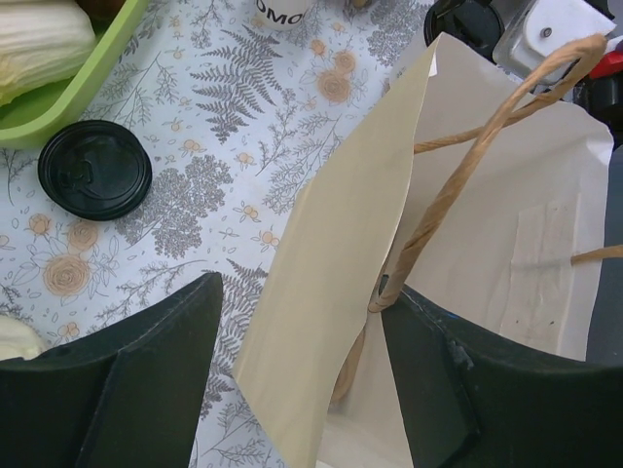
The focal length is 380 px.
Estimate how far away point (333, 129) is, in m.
0.47
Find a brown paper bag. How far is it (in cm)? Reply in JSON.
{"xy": [529, 210], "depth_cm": 23.2}
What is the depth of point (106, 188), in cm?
35.6
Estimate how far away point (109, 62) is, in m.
0.37
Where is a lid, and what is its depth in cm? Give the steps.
Pixel: (93, 165)
Endpoints: (66, 210), (126, 129)
Size in the image = sqrt((126 - 66)^2 + (210 - 129)^2) = 101 px
Actual size: about 9.2 cm
Distance from the camera = focal length * actual size / size in the image = 380 * 9.2 / 101 = 34.6 cm
